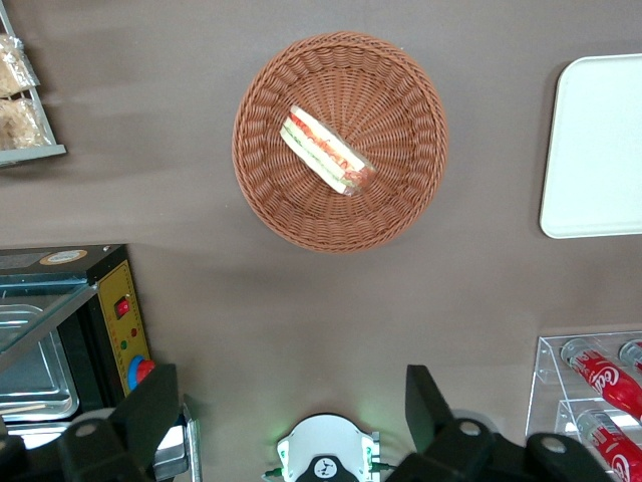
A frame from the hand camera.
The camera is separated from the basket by 23.2 inches.
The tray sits 23.0 inches from the camera.
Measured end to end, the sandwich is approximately 5.5 inches.
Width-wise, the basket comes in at 11.4 inches.
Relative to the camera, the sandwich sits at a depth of 19.0 inches.
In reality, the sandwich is 2.0 inches wide.
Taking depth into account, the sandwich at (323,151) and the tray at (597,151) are 16.8 inches apart.
